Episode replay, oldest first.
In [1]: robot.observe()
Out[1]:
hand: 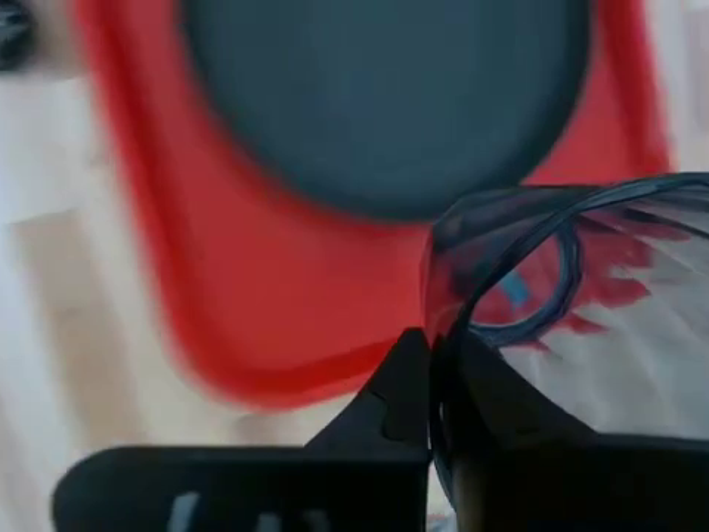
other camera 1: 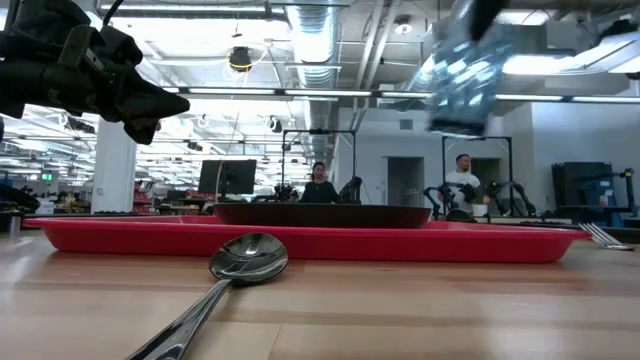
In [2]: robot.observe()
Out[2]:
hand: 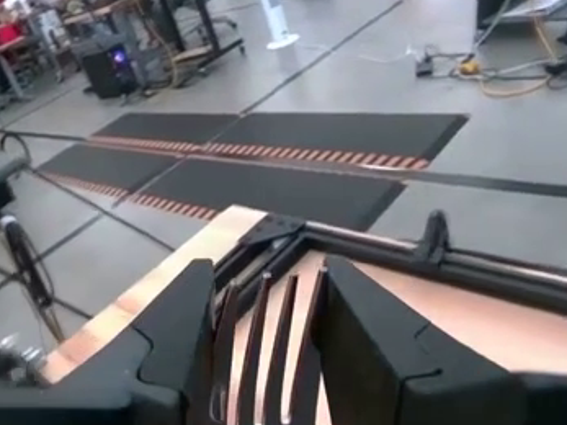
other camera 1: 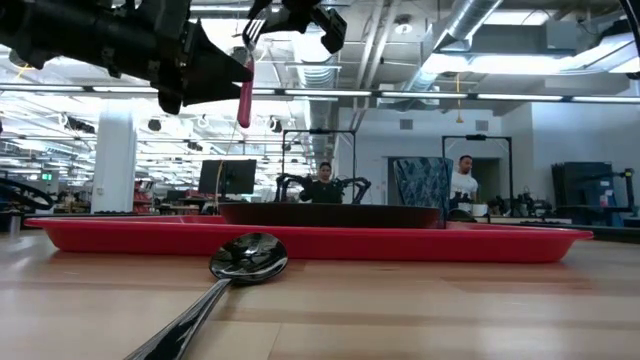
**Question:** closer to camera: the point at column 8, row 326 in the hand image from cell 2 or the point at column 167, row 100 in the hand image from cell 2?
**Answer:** The point at column 8, row 326 in the hand image from cell 2, I think.

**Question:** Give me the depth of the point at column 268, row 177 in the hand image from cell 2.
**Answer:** That's 265.1 cm.

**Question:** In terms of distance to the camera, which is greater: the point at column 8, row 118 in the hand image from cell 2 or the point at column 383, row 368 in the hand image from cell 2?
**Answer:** the point at column 8, row 118 in the hand image from cell 2

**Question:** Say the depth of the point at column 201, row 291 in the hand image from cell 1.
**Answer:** Looks like 30.3 cm.

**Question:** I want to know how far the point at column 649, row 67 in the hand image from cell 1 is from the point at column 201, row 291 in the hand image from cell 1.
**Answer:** It comes to 33.2 cm.

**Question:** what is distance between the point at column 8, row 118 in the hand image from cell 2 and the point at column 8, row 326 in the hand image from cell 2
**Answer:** They're about 386.6 cm apart.

